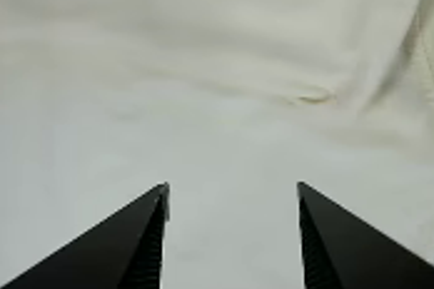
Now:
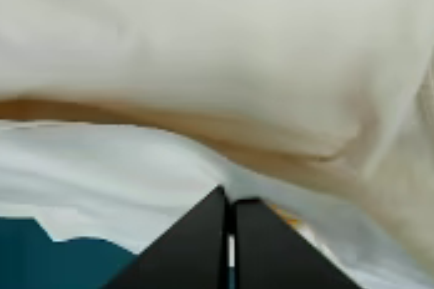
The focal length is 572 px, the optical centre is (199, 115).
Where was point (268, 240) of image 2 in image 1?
on the gripper
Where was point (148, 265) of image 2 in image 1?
on the gripper
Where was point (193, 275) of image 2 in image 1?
on the gripper
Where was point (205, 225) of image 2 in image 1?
on the gripper
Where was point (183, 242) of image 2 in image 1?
on the gripper
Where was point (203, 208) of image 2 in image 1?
on the gripper
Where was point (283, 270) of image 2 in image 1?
on the gripper
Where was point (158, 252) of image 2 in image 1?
on the gripper
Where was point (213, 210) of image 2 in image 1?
on the gripper
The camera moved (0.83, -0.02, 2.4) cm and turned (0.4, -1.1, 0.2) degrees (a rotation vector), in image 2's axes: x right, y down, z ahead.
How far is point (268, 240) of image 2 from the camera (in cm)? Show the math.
Match in image 1: it moves with the camera, so can't triangulate
Estimated depth ≈ 12.5 cm
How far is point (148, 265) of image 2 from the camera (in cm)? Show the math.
Match in image 1: it moves with the camera, so can't triangulate
Estimated depth ≈ 11.5 cm
